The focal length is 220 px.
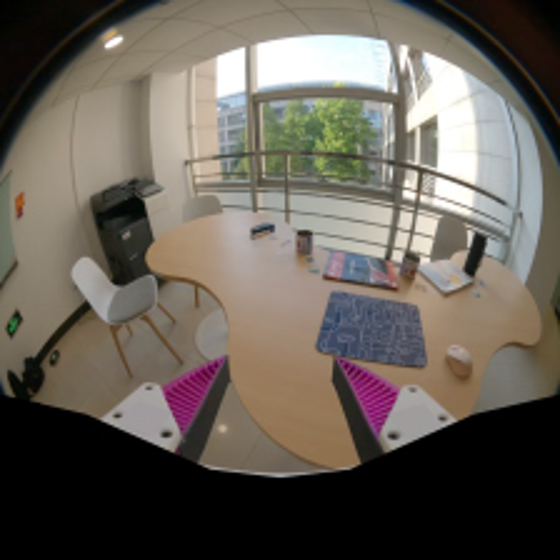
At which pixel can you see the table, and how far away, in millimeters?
(276, 376), 460 millimeters

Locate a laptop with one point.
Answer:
[451, 271]

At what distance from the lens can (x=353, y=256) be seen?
89.3 cm

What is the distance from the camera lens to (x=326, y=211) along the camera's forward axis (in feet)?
7.066

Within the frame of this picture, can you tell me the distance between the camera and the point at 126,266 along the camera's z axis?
5.627 ft

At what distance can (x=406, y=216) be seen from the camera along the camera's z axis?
1812 millimetres

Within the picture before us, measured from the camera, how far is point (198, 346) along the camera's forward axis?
4.773 feet

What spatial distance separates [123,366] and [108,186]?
194.7 centimetres

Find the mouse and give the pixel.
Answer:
(458,361)

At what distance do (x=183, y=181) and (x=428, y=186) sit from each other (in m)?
2.847

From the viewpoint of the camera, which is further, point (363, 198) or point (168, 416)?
point (363, 198)

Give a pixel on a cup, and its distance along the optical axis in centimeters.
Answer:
(306, 243), 90.1 centimeters

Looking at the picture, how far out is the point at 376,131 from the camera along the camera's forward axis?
1546 millimetres

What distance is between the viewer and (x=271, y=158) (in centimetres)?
215.2

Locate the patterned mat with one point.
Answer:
(371, 326)

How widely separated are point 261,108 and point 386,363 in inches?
99.57

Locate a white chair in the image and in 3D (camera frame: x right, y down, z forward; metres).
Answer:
(118, 296), at (-1.124, 0.118, 1.210)

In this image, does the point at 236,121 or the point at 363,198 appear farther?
the point at 236,121

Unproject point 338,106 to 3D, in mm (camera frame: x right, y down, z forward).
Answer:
(564, -1670, 1548)

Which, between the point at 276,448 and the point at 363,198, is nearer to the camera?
the point at 276,448

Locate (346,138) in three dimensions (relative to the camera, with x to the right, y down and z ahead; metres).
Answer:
(0.632, -1.348, 1.712)

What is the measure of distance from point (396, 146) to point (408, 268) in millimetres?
1534

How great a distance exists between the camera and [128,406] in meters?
0.067
